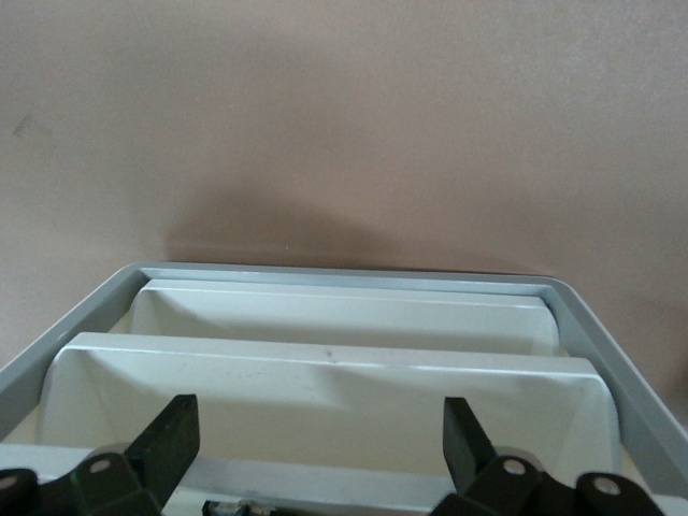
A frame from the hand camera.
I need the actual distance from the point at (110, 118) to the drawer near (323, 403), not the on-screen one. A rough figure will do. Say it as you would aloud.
Twenty-one centimetres
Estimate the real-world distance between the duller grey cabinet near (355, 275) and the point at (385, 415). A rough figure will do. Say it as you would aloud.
Nine centimetres
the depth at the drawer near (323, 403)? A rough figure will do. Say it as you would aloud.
Twenty centimetres
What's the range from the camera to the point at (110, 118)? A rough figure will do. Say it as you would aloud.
Twenty-five centimetres
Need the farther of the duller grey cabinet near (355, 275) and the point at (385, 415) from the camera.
The duller grey cabinet near (355, 275)
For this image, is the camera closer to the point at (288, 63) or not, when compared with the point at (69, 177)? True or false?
True
